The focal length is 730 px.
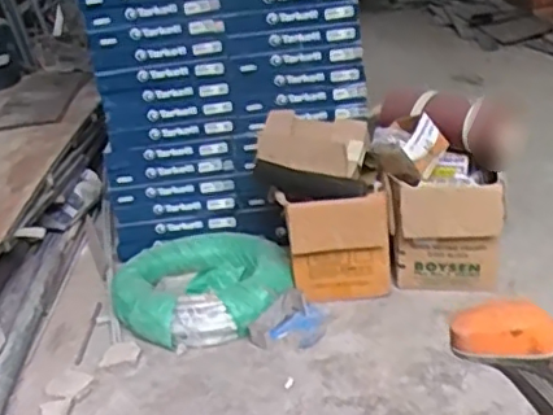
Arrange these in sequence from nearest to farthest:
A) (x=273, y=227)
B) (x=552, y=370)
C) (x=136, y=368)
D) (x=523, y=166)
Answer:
(x=552, y=370), (x=136, y=368), (x=273, y=227), (x=523, y=166)

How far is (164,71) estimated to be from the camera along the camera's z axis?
1744 mm

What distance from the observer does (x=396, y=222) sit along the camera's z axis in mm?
1621

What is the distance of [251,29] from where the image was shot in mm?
1782

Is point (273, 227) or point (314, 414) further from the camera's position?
point (273, 227)

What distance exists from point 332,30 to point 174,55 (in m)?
0.39

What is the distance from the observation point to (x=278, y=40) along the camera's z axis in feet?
5.85

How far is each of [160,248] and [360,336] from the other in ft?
1.94

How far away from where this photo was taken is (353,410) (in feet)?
4.34

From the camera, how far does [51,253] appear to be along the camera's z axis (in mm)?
1998

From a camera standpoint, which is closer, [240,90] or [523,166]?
[240,90]

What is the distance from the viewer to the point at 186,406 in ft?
4.41

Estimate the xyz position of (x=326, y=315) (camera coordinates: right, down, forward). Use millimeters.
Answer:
(111, 242, 1623)

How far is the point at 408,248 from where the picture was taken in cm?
164.4

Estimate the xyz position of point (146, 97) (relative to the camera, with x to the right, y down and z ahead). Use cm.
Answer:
(-31.8, -26.7, 175.7)

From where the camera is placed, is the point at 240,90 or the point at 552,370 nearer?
the point at 552,370

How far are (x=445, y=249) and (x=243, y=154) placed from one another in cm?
55.8

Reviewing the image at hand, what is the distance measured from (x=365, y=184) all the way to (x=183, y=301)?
0.47 meters

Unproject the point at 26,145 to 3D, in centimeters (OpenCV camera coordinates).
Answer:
(-76.6, -18.9, 220.0)

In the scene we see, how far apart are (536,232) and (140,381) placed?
1096 millimetres

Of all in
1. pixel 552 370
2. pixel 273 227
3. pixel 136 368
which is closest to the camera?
pixel 552 370

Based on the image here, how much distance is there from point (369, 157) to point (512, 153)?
3.320ft

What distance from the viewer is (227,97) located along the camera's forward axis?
1.83m
